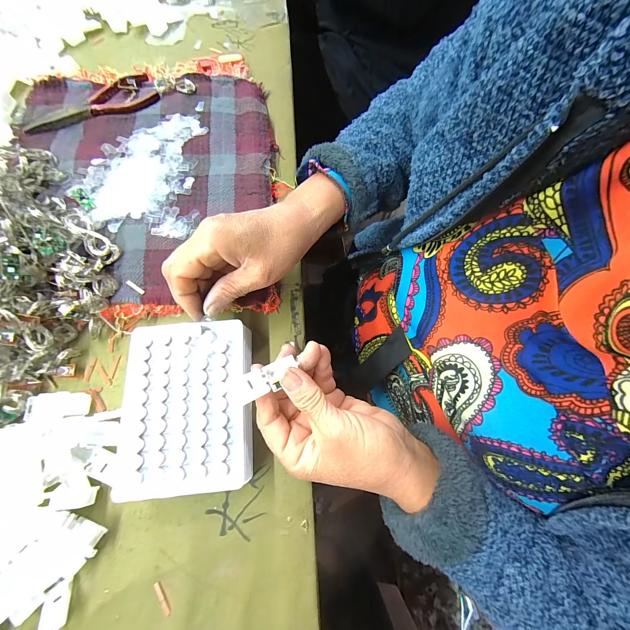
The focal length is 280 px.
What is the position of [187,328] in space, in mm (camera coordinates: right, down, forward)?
(-111, 11, 241)

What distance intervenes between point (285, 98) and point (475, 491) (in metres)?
0.494

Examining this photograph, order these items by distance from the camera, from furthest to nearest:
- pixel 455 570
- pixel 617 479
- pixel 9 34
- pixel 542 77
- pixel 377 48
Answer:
pixel 377 48
pixel 9 34
pixel 455 570
pixel 617 479
pixel 542 77

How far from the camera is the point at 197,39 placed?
426 millimetres

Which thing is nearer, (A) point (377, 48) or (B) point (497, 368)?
(B) point (497, 368)

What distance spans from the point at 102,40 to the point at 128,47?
0.135 feet

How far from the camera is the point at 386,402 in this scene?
36.5 centimetres

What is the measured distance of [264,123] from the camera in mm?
347

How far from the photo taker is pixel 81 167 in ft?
1.030

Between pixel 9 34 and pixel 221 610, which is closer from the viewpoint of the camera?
pixel 221 610

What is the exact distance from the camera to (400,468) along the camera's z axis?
7.46 inches

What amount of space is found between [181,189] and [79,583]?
1.166 feet

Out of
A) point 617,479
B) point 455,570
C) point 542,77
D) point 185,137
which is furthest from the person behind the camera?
point 185,137

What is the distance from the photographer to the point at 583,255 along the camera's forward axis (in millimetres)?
155

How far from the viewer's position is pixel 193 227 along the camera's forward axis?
0.973 feet

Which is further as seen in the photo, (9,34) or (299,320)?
(9,34)

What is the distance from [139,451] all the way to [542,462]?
285 millimetres

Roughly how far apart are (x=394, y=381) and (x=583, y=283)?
0.218 meters

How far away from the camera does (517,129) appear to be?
0.159 m

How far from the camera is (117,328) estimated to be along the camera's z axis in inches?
10.53

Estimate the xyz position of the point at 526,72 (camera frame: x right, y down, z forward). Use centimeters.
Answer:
(10.9, -12.5, 14.3)

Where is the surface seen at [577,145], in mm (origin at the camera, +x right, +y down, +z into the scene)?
(122, -79, 129)
